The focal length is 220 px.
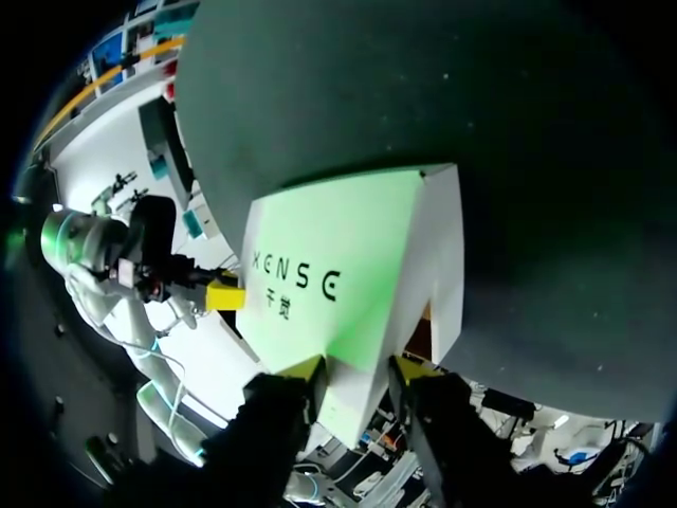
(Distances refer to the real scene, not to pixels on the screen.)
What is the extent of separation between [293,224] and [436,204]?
0.299ft

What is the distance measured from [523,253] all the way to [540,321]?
5.6 centimetres

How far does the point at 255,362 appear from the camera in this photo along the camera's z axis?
10.667 feet

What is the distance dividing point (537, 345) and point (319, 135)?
241 millimetres

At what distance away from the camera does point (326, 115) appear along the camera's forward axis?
0.446 ft

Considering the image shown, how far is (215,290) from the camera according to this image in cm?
17.3

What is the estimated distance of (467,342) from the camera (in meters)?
0.177

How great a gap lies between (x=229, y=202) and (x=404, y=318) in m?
0.455

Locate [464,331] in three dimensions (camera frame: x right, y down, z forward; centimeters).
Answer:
(9.8, 5.3, 17.2)

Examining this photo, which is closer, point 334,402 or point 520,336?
point 334,402

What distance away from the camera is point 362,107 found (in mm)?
115

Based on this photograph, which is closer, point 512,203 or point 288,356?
point 512,203

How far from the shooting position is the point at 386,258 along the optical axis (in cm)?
8.6

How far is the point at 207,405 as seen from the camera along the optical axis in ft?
8.488

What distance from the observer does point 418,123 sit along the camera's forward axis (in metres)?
0.101

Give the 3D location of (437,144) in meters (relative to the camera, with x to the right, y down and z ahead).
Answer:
(0.047, -0.071, 0.102)

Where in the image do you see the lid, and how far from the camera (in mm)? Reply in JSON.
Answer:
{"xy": [339, 243], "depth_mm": 105}

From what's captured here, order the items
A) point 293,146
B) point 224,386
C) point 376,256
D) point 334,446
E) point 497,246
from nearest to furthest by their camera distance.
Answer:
1. point 376,256
2. point 497,246
3. point 293,146
4. point 224,386
5. point 334,446
